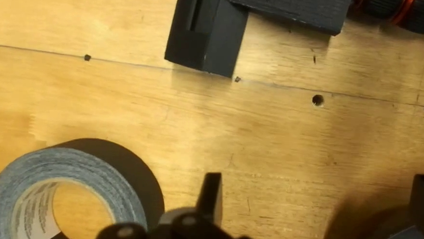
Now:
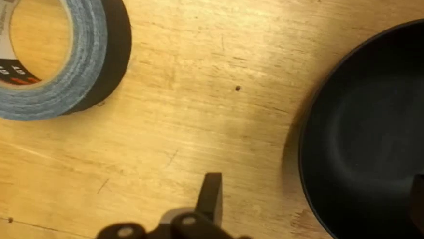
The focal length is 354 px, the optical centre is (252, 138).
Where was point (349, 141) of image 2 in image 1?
out of view
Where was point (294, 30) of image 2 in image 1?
[314, 189]
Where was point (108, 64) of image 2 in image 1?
out of view
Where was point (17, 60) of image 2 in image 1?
[60, 233]
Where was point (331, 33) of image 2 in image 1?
[348, 189]
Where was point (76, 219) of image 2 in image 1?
out of view
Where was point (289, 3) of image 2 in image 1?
[307, 166]
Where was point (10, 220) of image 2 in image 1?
out of view
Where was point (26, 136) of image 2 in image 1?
out of view
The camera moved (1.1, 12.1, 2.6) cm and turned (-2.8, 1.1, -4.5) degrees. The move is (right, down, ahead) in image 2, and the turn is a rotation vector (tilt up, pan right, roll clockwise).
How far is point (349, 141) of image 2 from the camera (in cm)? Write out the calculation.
Match in image 1: out of view, so can't triangulate
Depth ≈ 29.8 cm
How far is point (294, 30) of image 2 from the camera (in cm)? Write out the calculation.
Match in image 1: (314, 189)
Lens distortion: small
Corrected for the turn = (314, 189) rotated by (2.8, -1.1, 4.5) degrees = (303, 176)
Disparity in y = 176 − 30 = 146 px
Pixels from centre = 176 − 138 = 38 px
Depth = (focal length × move down − pixels from centre × move ahead) ÷ disparity = (354 × 12.1 − 38 × 2.6) ÷ 146 = (4283.4 − 98.8) ÷ 146 = 4184.6 ÷ 146 = 28.7 cm
